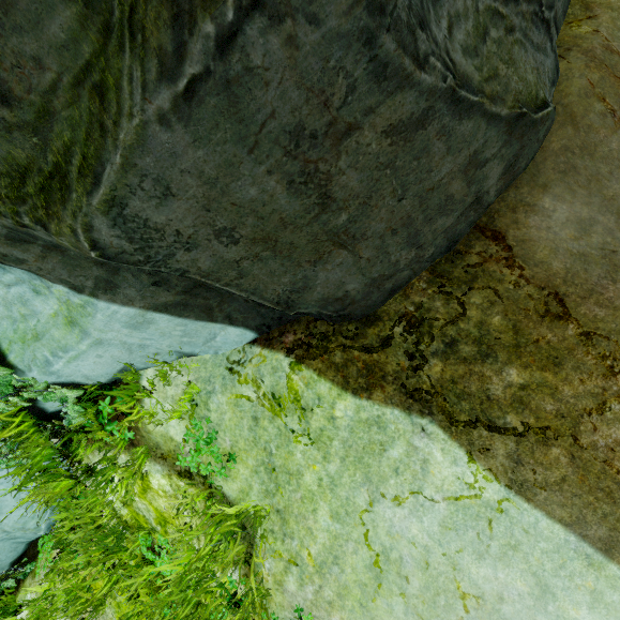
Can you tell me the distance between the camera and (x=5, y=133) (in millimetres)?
1547

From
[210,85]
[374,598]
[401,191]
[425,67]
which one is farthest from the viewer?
[374,598]

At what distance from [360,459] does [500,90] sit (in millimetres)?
2697

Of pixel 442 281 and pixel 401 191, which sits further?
pixel 442 281

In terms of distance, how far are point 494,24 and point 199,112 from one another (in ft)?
5.73

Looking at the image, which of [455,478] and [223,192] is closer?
[223,192]

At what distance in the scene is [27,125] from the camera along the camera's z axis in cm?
152

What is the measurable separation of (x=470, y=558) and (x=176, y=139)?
329 cm

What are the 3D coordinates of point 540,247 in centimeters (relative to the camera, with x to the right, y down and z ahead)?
(192, -51, 283)

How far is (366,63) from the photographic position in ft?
4.72

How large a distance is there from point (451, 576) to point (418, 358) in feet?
5.49

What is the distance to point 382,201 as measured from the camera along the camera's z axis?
6.79ft

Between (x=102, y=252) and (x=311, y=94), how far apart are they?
1298mm

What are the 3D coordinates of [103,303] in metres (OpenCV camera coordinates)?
(-1.52, -0.04, 2.56)

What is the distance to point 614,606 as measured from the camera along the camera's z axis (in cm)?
222

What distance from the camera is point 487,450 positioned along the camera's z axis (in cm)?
259

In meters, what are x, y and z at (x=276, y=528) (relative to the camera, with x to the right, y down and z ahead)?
(-0.30, 1.96, 3.01)

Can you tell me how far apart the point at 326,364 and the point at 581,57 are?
341 centimetres

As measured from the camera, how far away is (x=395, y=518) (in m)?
2.67

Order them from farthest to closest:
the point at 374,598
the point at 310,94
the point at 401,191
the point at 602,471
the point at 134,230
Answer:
the point at 374,598, the point at 602,471, the point at 401,191, the point at 134,230, the point at 310,94

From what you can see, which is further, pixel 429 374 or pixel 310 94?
pixel 429 374

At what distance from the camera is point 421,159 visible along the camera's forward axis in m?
1.94

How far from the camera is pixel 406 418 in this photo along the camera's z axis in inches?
108
